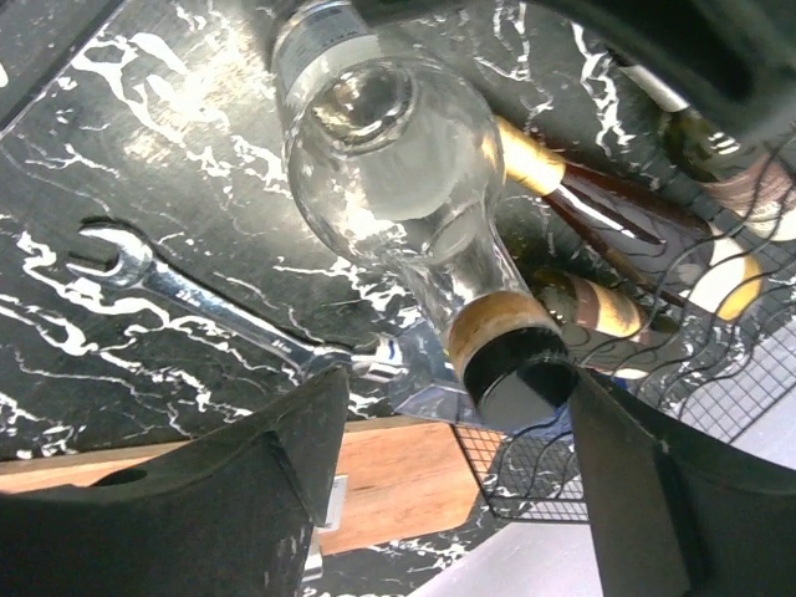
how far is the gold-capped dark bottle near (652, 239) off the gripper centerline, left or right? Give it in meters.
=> 0.145 to the right
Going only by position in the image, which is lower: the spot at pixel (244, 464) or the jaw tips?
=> the spot at pixel (244, 464)
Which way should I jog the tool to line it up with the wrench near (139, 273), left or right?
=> left
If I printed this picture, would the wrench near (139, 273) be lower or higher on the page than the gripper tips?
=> higher
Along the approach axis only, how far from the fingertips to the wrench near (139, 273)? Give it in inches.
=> 6.1
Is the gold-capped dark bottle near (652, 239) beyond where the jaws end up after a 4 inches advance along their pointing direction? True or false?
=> true
